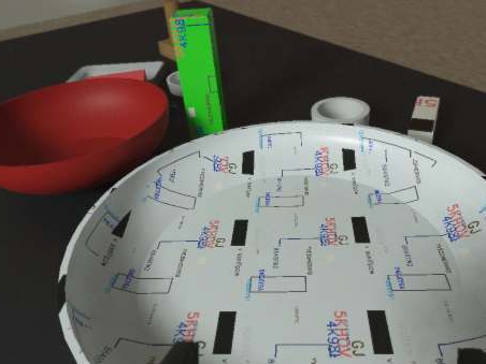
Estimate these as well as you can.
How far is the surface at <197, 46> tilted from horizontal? 90 deg
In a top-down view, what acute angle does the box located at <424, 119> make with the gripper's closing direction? 71 deg
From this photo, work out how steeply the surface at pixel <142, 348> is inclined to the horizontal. 23 deg
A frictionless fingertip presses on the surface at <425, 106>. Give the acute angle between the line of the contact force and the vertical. 0 deg
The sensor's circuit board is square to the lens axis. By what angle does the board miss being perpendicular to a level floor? 34 deg
